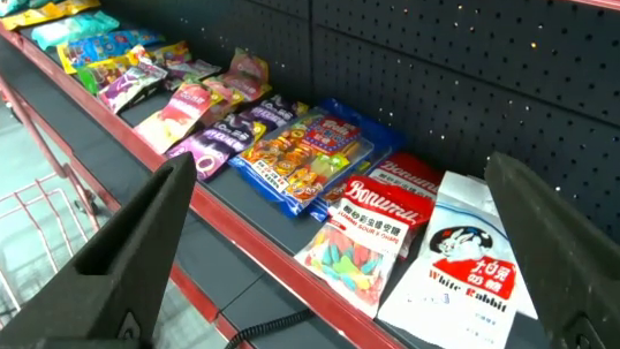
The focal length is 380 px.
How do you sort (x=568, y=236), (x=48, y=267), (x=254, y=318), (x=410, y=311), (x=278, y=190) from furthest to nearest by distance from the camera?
(x=48, y=267), (x=254, y=318), (x=278, y=190), (x=410, y=311), (x=568, y=236)

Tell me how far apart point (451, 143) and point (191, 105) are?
467mm

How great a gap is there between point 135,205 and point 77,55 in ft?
3.236

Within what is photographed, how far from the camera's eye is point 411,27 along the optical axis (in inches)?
21.05

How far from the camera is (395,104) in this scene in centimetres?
62.5

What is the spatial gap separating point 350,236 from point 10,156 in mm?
1507

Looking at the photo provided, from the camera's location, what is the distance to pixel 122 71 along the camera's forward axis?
87.1 cm

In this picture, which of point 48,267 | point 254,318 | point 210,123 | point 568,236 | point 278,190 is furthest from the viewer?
point 48,267

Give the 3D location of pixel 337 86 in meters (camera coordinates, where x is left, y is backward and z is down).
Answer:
(-0.050, -0.697, -0.159)

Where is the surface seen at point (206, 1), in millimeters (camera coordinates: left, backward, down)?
(226, -840, -379)

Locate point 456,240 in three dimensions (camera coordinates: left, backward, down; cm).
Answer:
(-17.7, -45.6, 8.0)

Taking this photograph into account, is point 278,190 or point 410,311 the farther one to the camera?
point 278,190

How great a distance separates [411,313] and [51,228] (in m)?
1.200

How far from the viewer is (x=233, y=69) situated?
0.871m

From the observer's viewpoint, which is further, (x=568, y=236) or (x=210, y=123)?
(x=210, y=123)

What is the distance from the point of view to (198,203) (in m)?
0.606

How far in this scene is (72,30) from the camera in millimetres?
1013

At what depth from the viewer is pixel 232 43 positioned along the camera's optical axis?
85.6 centimetres

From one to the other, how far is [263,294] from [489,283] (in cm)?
58.5

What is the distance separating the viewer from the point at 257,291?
90.0cm

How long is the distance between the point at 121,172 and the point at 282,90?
71.1cm

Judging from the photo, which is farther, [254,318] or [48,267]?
[48,267]

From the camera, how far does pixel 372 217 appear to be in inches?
19.52
